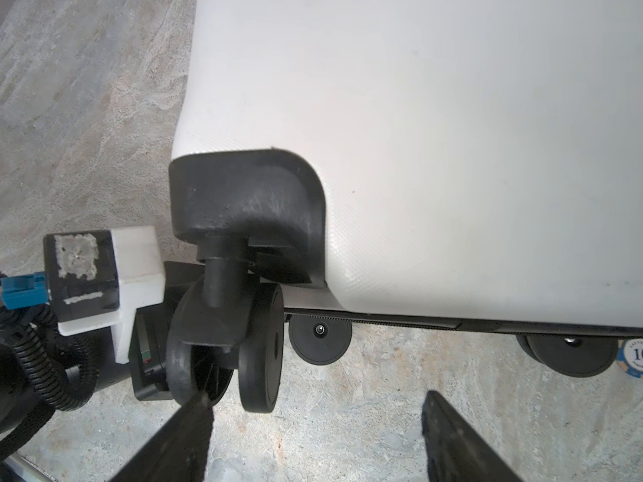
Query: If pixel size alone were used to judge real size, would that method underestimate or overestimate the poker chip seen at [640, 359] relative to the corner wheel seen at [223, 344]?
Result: Underestimate
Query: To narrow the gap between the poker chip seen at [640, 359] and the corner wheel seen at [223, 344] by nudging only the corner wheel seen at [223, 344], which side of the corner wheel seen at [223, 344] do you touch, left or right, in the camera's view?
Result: Left
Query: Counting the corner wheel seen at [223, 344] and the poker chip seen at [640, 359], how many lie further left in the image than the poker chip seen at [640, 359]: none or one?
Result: One
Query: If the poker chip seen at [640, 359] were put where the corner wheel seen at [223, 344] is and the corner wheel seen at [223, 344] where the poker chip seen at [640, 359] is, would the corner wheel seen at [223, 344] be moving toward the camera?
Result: No
